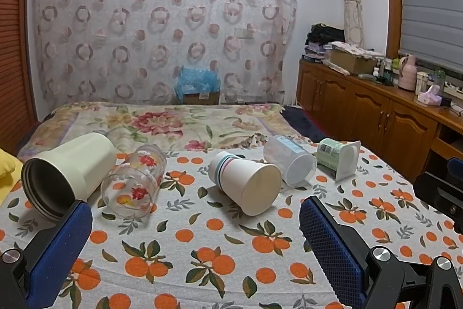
Would a person carrying the square-rimmed yogurt cup near x=340, y=155 over to the white paper cup near x=248, y=182 have to move it toward the right or the left side of the photo?
Left
To get to the cream tumbler near x=71, y=174 in this view, which way must the orange-print cloth near x=197, y=284 slide, left or right?
Left
If someone dragged the square-rimmed yogurt cup near x=340, y=155 to the orange-print cloth near x=197, y=284, would that drag bring the object closer to the camera or farther from it?
Closer
